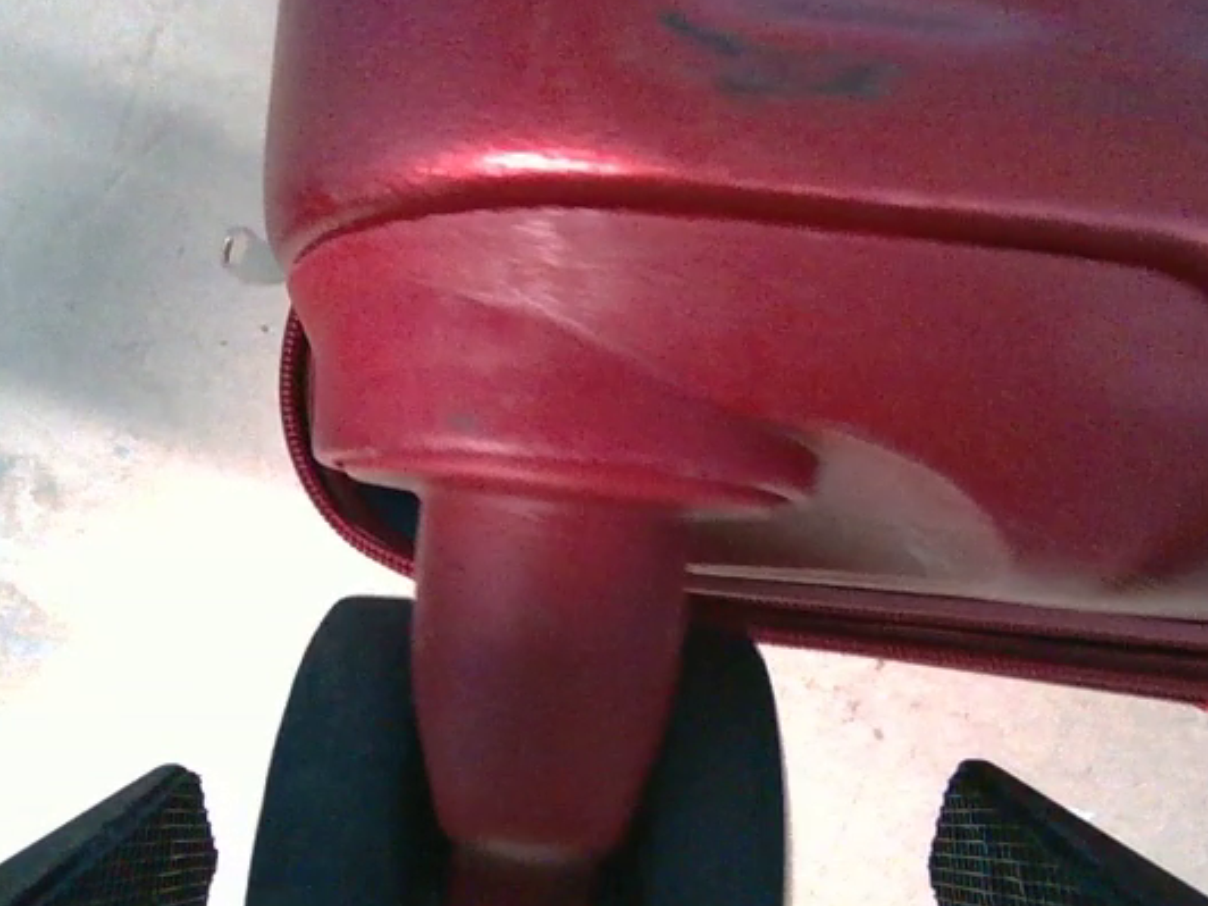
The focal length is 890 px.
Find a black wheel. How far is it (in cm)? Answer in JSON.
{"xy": [707, 843], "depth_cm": 7.4}
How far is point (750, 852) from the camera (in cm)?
7.4
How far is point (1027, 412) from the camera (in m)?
0.062
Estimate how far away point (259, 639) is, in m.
0.297
